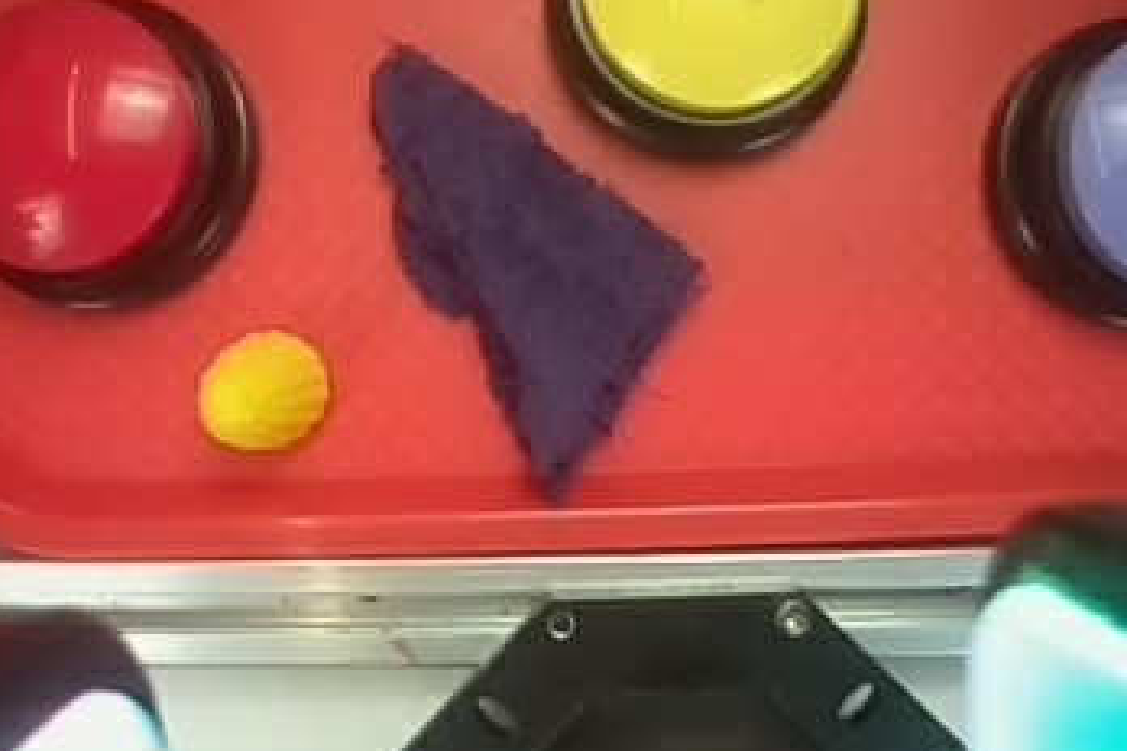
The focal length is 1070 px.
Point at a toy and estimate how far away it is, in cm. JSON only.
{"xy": [260, 390], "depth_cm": 26.3}
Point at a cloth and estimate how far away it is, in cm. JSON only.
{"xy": [526, 254], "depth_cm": 27.9}
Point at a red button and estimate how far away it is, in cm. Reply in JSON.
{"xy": [76, 140], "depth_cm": 26.4}
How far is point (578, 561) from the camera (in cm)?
28.7
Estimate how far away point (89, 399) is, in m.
0.297
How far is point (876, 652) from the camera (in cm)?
28.7
